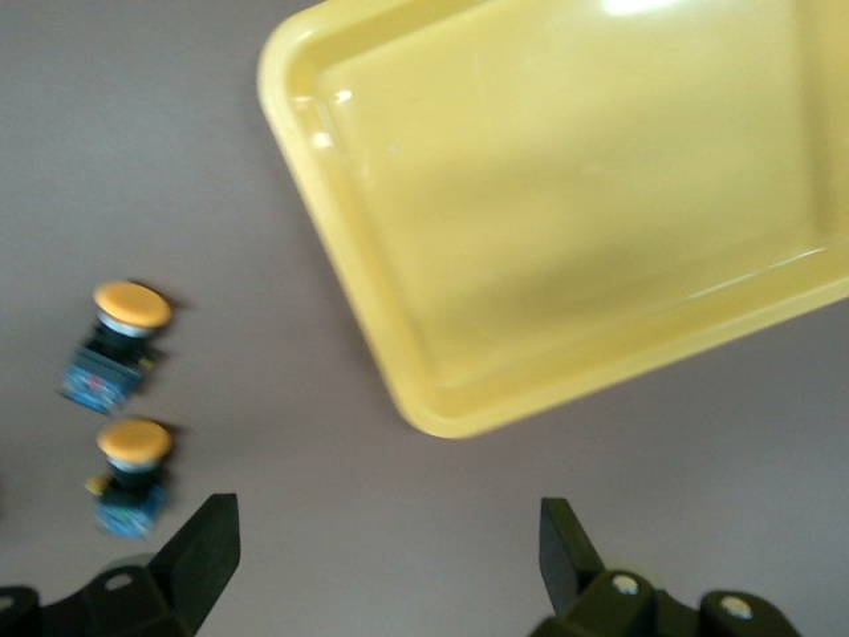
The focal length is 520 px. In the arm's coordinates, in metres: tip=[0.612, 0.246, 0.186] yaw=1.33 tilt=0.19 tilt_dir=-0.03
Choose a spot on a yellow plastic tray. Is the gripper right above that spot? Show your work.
Yellow plastic tray: pixel (559, 199)
Spot straight below the gripper: (396, 336)
Error right in the picture ≈ 0.105 m
Error up in the picture ≈ 0.080 m
Picture right, in the arm's axes = (cos(yaw), sin(yaw)) = (cos(1.33), sin(1.33)) = (0.238, 0.971)
Picture up, in the arm's axes = (-sin(yaw), cos(yaw)) = (-0.971, 0.238)
Move = error right × picture right + error up × picture up = 0.105 × (0.238, 0.971) + 0.080 × (-0.971, 0.238) = (-0.053, 0.121) m
Goal = tip + move = (0.612, 0.246) + (-0.053, 0.121) = (0.559, 0.367) m
Distance to move = √((-0.053)² + 0.121²) = 0.132 m
Lined up (within 0.02 m)? 0.132 ≥ 0.02, so no
